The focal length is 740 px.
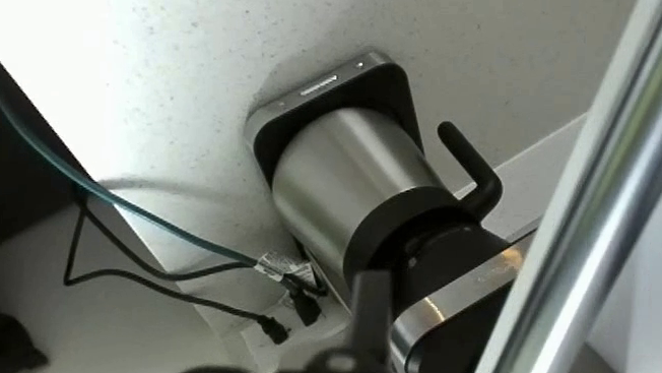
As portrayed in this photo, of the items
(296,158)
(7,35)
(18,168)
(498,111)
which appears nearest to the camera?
(7,35)

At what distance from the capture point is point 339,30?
749mm

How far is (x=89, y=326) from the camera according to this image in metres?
1.023

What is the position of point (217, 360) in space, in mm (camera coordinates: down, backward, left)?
(218, -937, 140)

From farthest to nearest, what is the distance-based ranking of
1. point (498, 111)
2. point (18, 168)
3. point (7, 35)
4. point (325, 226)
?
point (18, 168), point (498, 111), point (325, 226), point (7, 35)

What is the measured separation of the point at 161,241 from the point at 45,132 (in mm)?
186

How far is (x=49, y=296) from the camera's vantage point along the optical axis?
1.074 meters

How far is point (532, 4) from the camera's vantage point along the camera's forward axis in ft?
2.767

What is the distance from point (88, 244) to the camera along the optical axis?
3.121 ft

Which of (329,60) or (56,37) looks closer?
(56,37)

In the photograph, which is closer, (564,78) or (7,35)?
(7,35)

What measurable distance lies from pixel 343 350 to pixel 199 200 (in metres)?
0.681

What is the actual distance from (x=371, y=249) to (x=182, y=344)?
0.419 meters

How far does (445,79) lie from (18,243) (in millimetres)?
699

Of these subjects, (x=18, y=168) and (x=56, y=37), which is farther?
(x=18, y=168)

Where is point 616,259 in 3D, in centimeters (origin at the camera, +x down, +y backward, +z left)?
(1.6, -16.1, -6.4)

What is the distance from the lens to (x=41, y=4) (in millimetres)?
614

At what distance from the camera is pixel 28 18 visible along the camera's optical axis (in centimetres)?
61.5

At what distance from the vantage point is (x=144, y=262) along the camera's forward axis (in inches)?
32.98

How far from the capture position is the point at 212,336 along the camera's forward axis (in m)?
0.959

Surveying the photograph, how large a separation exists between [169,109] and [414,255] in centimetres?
27.0

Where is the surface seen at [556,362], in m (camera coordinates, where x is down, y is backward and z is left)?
(0.044, -0.180, -0.057)

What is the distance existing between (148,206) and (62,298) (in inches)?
14.98
